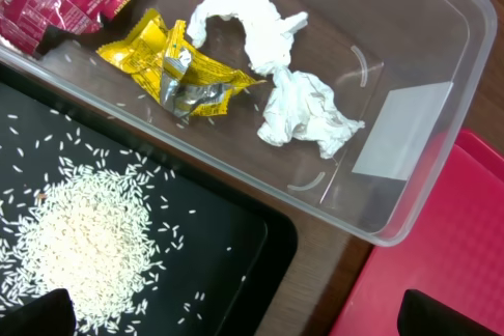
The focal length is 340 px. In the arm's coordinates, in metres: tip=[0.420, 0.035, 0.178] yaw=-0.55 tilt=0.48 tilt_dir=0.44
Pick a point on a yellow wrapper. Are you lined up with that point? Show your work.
Yellow wrapper: at (191, 83)
Spot straight below the gripper: (174, 216)
Gap right in the picture ≈ 0.009 m
Gap up in the picture ≈ 0.100 m
Picture right, in the arm's axes = (cos(yaw), sin(yaw)) = (cos(-0.55), sin(-0.55)) = (0.853, -0.523)
Picture up, in the arm's axes = (-sin(yaw), cos(yaw)) = (0.523, 0.853)
Move = gap right × picture right + gap up × picture up = 0.009 × (0.853, -0.523) + 0.100 × (0.523, 0.853) = (0.060, 0.081) m
Target = tip + move = (0.420, 0.035) + (0.060, 0.081) = (0.480, 0.116) m
Length of the move = √(0.060² + 0.081²) = 0.101 m
Lined up (within 0.02 m)? 0.101 ≥ 0.02, so no
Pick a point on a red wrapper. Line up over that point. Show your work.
Red wrapper: at (23, 17)
Spot straight below the gripper: (174, 216)
Gap right in the picture ≈ -0.099 m
Gap up in the picture ≈ 0.135 m
Picture right, in the arm's axes = (cos(yaw), sin(yaw)) = (cos(-0.55), sin(-0.55)) = (0.853, -0.523)
Picture up, in the arm's axes = (-sin(yaw), cos(yaw)) = (0.523, 0.853)
Move = gap right × picture right + gap up × picture up = -0.099 × (0.853, -0.523) + 0.135 × (0.523, 0.853) = (-0.014, 0.167) m
Target = tip + move = (0.420, 0.035) + (-0.014, 0.167) = (0.406, 0.202) m
Length of the move = √((-0.014)² + 0.167²) = 0.168 m
Already lined up (within 0.02 m)? 0.168 ≥ 0.02, so no
